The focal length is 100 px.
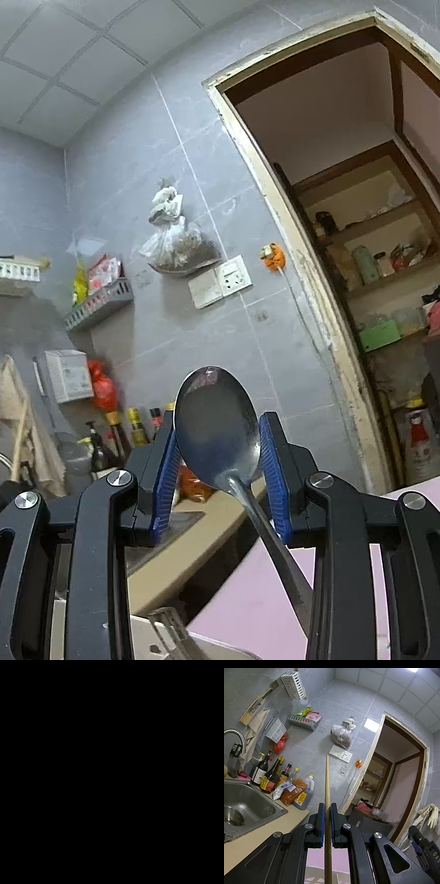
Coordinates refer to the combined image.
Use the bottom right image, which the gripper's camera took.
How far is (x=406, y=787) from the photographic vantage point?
4.097ft

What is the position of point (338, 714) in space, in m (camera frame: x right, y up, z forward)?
(0.071, 0.588, 0.842)

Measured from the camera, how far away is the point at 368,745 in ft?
2.657

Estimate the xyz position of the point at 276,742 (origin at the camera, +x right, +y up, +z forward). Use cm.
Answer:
(-42.5, 26.2, 67.8)

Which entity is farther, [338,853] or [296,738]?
[296,738]

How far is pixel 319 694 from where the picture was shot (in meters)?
0.881

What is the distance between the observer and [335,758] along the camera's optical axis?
0.788 meters

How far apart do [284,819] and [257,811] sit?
220mm

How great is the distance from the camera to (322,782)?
0.765 metres

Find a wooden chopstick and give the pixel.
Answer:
(327, 784)

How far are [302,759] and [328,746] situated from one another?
233 mm

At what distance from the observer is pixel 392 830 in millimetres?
1066

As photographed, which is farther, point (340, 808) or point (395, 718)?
point (395, 718)

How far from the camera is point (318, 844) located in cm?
6.4

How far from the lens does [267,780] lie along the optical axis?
544 millimetres

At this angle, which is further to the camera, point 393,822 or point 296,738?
point 393,822

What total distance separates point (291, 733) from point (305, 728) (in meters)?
0.138

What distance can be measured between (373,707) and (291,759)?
1016mm
